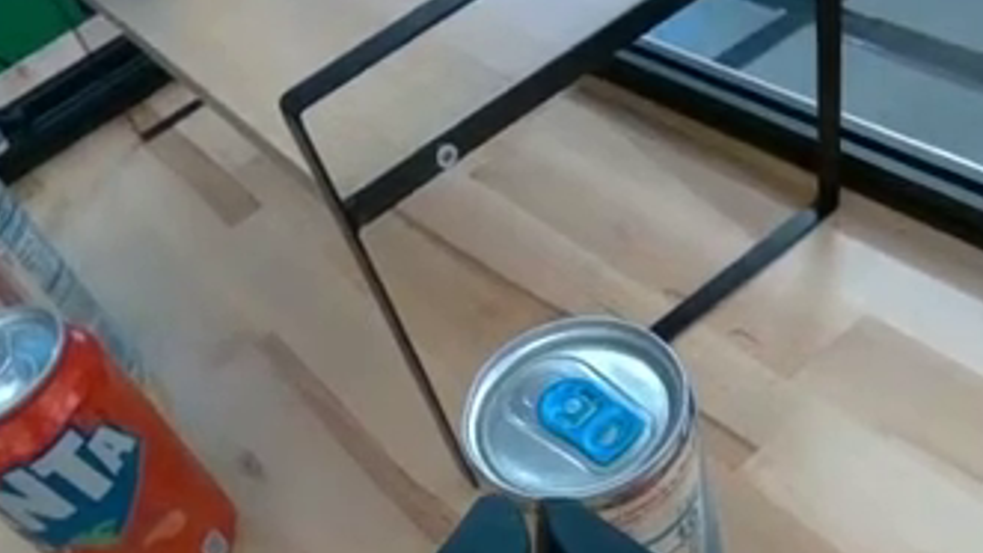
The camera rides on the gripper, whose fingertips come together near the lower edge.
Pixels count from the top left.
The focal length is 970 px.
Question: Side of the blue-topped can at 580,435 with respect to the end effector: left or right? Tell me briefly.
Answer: Right.

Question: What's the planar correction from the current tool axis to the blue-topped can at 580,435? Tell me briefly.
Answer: You'd move 1.6 centimeters right and 2.9 centimeters down.

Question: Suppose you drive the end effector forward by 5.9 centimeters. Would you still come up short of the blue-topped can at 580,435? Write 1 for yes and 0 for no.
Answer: 1

